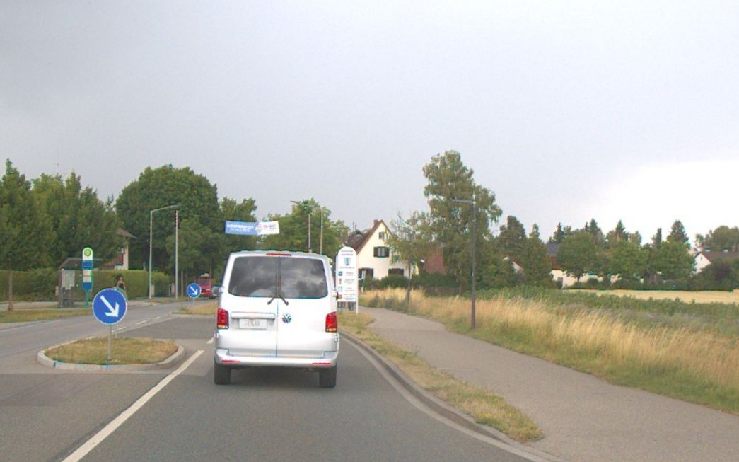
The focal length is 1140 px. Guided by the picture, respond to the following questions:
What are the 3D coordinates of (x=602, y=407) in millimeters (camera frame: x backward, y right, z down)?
(-14795, 3002, 2167)

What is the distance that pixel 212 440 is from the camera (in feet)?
36.6

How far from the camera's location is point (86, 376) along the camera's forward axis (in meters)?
17.7

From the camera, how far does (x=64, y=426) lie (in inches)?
455

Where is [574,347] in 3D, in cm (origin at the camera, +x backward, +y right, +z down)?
(-2524, 449, 244)

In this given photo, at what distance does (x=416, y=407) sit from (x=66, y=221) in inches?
1996

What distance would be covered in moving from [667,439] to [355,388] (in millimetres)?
6201

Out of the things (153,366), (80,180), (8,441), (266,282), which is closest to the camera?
(8,441)

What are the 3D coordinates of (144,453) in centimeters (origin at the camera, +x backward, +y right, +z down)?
(-995, -199, 187)

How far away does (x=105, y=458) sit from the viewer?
9.49 meters

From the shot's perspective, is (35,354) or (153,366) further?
(35,354)

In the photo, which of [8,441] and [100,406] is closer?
[8,441]

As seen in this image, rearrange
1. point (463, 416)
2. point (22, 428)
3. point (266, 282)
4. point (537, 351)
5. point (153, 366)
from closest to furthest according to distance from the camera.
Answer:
point (22, 428)
point (463, 416)
point (266, 282)
point (153, 366)
point (537, 351)

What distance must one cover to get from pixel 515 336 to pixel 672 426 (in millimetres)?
18445

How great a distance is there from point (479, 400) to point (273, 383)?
410 cm

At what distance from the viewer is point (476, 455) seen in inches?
419

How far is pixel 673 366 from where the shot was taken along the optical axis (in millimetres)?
19304

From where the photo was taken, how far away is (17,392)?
15.1 meters

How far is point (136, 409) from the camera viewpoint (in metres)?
13.3

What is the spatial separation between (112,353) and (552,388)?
29.6 feet

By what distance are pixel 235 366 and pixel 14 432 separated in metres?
5.38

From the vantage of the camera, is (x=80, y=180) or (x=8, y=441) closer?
(x=8, y=441)

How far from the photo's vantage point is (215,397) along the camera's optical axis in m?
15.1
